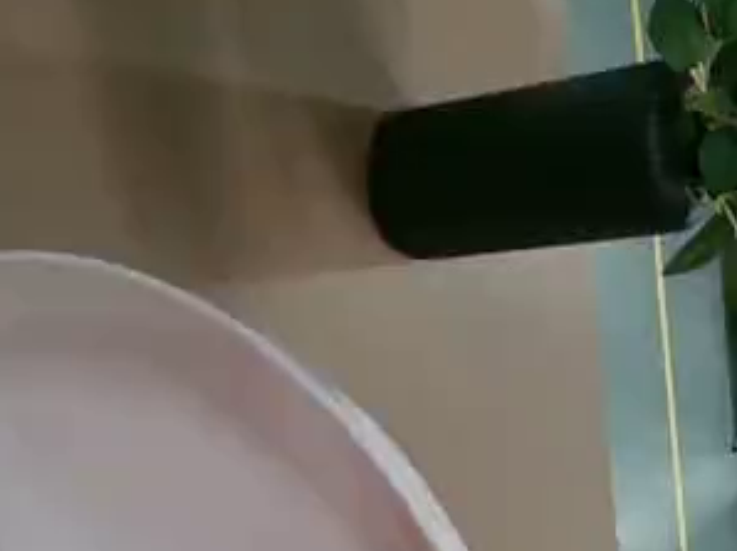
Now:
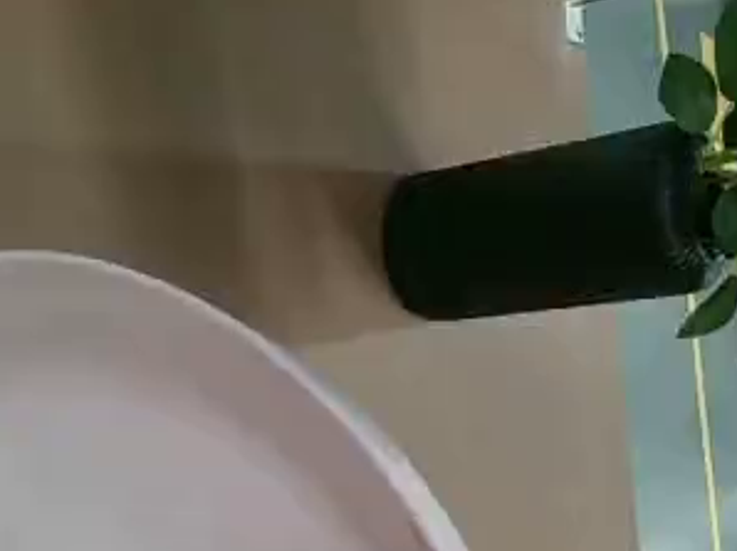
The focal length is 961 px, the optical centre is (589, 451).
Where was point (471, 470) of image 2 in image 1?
[451, 411]
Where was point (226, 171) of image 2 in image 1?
[213, 95]
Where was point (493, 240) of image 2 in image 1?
[479, 176]
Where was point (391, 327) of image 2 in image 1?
[374, 264]
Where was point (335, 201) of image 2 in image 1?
[320, 133]
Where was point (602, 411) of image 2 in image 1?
[578, 360]
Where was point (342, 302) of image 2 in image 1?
[327, 235]
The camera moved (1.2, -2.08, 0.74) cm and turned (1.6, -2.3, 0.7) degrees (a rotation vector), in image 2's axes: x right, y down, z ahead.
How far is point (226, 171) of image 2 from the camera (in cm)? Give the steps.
Match in image 1: (213, 95)
Lens distortion: small
Corrected for the turn = (213, 95) rotated by (-1.6, 2.3, -0.7) degrees = (256, 134)
Disparity in y = 134 - 171 = -37 px
Pixels from centre = 134 - 451 = -317 px
Depth = (focal length × move down - pixels from centre × move ahead) / disparity = (961 × (-2.08) - (-317) × 0.74) / (-37) = (-1998.88 - (-234.58)) / (-37) = -1764.3 / (-37) = 47.7 cm
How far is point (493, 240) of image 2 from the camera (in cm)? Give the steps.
Match in image 1: (479, 176)
Lens distortion: small
Corrected for the turn = (479, 176) rotated by (-1.6, 2.3, -0.7) degrees = (515, 207)
Disparity in y = 207 - 240 = -33 px
Pixels from centre = 207 - 451 = -244 px
Depth = (focal length × move down - pixels from centre × move ahead) / disparity = (961 × (-2.08) - (-244) × 0.74) / (-33) = (-1998.88 - (-180.56)) / (-33) = -1818.32 / (-33) = 55.1 cm
